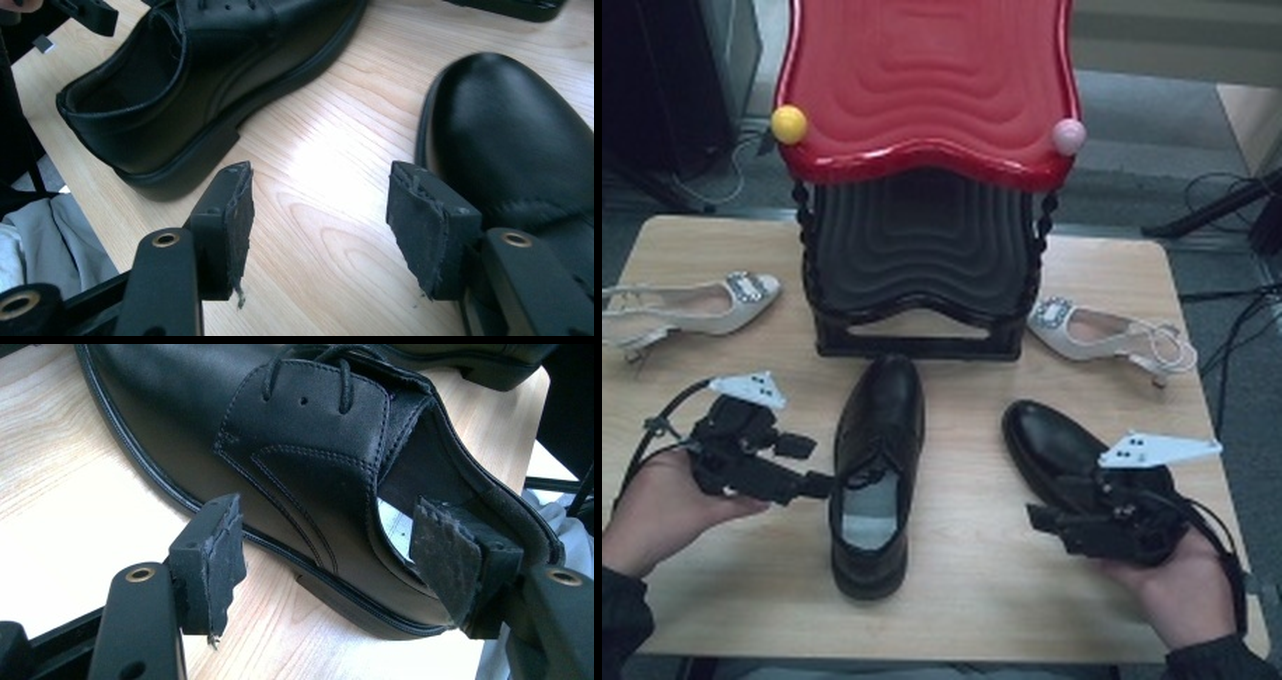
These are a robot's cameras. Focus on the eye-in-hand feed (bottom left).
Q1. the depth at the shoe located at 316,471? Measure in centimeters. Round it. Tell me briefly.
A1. In this image, the depth of the shoe located at 316,471 is roughly 12 cm.

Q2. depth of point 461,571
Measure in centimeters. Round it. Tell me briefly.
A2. In this image, the depth of point 461,571 is roughly 8 cm.

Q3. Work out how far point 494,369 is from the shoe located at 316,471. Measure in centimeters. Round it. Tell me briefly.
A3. Between point 494,369 and the shoe located at 316,471, the distance is 31 cm.

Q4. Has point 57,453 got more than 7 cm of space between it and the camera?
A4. yes

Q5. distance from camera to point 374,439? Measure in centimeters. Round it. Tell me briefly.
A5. Point 374,439 is at a depth of 11 cm.

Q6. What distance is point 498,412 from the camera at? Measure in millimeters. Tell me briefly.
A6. The estimated depth of point 498,412 from the camera is 334 mm.

